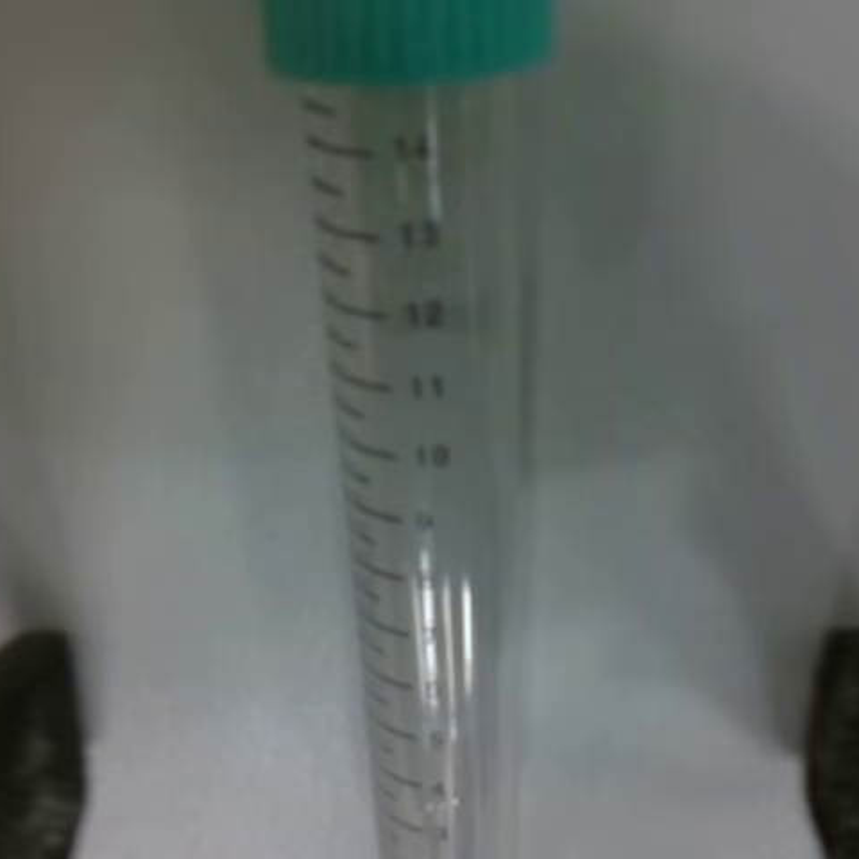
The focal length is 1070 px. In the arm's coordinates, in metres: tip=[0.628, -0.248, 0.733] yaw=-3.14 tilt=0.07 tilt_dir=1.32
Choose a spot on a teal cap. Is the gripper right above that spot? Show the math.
Teal cap: pixel (408, 36)
Spot straight below the gripper: (446, 713)
Gap right in the image ~ -0.004 m
Gap up in the image ~ 0.072 m
Image right, in the arm's axes = (cos(yaw), sin(yaw)) = (cos(-3.14), sin(-3.14)) = (-1.000, -0.002)
Image up, in the arm's axes = (-sin(yaw), cos(yaw)) = (0.002, -1.000)
Move = gap right * image right + gap up * image up = -0.004 * (-1.000, -0.002) + 0.072 * (0.002, -1.000) = (0.004, -0.072) m
Goal = tip + move = (0.628, -0.248) + (0.004, -0.072) = (0.632, -0.320) m
Distance to move = sqrt(0.004**2 + (-0.072)**2) = 0.072 m
Lined up (within 0.02 m)? 0.072 >= 0.02, so no
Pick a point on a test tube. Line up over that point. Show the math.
Test tube: pixel (408, 503)
Spot straight below the gripper: (446, 713)
Gap right in the image ~ -0.004 m
Gap up in the image ~ 0.029 m
Image right, in the arm's axes = (cos(yaw), sin(yaw)) = (cos(-3.14), sin(-3.14)) = (-1.000, -0.002)
Image up, in the arm's axes = (-sin(yaw), cos(yaw)) = (0.002, -1.000)
Move = gap right * image right + gap up * image up = -0.004 * (-1.000, -0.002) + 0.029 * (0.002, -1.000) = (0.004, -0.029) m
Goal = tip + move = (0.628, -0.248) + (0.004, -0.029) = (0.632, -0.277) m
Distance to move = sqrt(0.004**2 + (-0.029)**2) = 0.029 m
Lined up before the move (within 0.02 m)? 0.029 >= 0.02, so no
